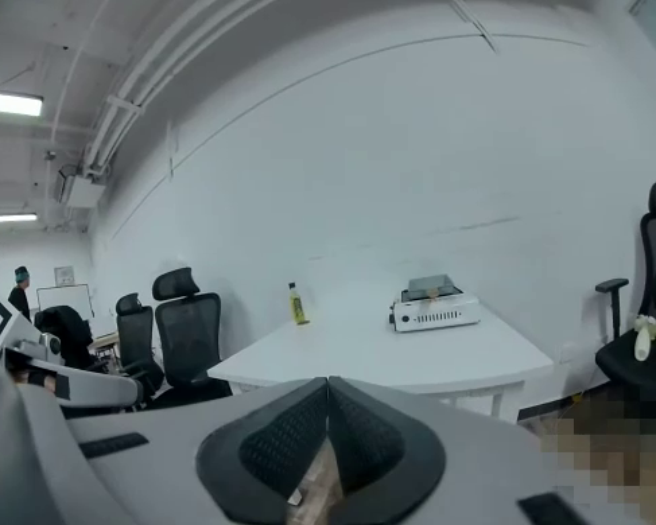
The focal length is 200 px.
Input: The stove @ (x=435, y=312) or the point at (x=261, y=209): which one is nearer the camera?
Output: stove @ (x=435, y=312)
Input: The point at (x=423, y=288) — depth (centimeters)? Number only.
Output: 74.1
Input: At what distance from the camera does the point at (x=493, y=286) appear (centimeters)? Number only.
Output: 76.7
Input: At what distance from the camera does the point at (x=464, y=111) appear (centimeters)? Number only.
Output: 76.0
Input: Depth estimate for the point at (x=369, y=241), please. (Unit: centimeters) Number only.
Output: 97.2
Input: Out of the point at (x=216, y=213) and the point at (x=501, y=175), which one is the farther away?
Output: point at (x=216, y=213)
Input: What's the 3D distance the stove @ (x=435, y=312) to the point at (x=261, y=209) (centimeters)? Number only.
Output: 107.6
